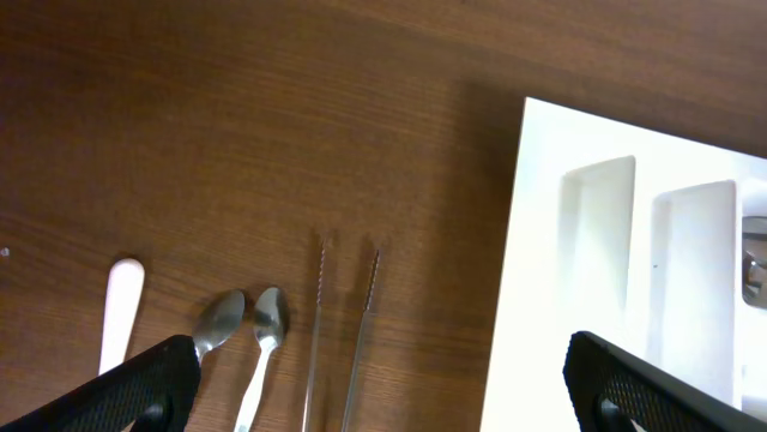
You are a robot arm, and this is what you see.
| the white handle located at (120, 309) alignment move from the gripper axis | 18 centimeters to the left / 10 centimeters down. |
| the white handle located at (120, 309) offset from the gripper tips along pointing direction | 14 centimeters. |
